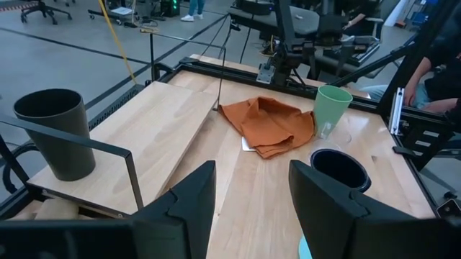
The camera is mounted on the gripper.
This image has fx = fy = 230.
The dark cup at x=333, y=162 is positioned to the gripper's right.
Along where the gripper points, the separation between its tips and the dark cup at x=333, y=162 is 31.4 cm.
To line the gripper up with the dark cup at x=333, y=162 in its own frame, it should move 18.9 cm to the right and 15.9 cm down.
